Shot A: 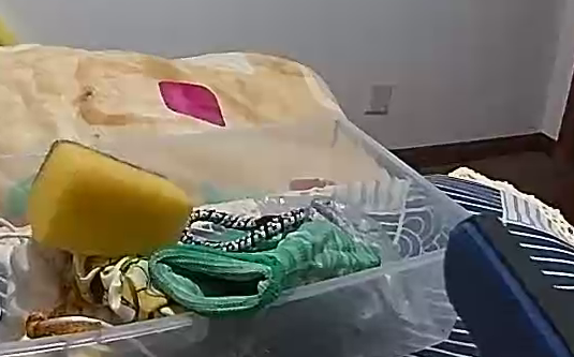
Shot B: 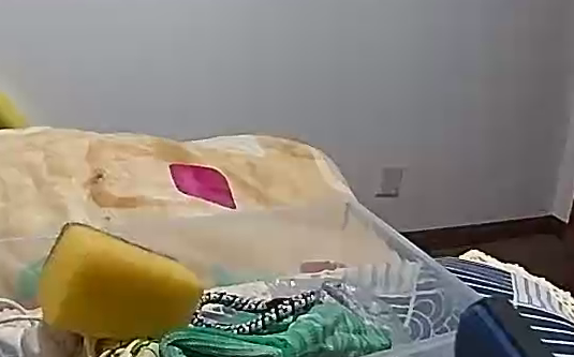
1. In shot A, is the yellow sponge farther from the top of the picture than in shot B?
No
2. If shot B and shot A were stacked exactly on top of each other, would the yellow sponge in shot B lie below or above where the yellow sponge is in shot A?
Below
